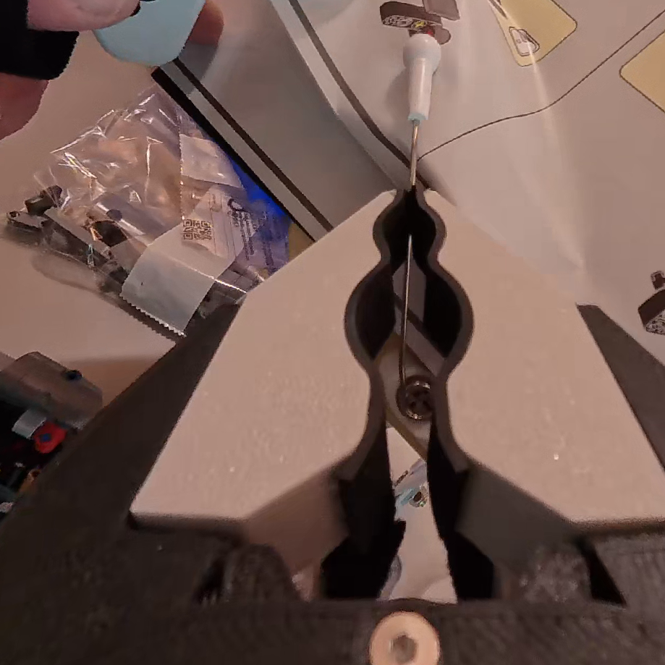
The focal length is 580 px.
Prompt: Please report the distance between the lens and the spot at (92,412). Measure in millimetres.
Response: 262

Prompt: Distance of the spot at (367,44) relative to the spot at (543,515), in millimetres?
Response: 132

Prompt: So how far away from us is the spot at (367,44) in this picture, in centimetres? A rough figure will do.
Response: 15

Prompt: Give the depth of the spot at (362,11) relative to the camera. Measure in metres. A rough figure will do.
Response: 0.15

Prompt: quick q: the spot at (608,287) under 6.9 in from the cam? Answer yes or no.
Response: yes

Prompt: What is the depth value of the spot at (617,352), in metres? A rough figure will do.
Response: 0.08

